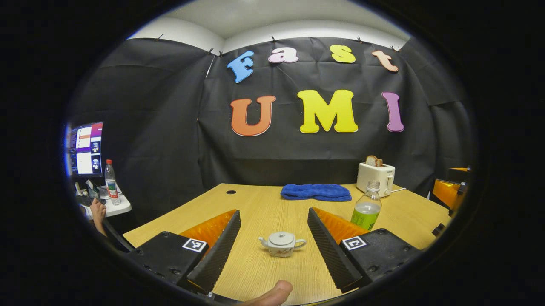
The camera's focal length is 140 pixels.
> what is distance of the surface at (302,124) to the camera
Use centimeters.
around 73.5cm
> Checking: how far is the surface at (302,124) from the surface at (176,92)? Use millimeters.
around 910mm
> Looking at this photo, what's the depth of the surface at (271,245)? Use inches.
around 8.7in
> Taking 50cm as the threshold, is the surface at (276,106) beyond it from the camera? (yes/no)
yes
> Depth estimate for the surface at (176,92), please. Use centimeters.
around 68.4cm
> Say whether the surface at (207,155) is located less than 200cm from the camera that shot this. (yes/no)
yes
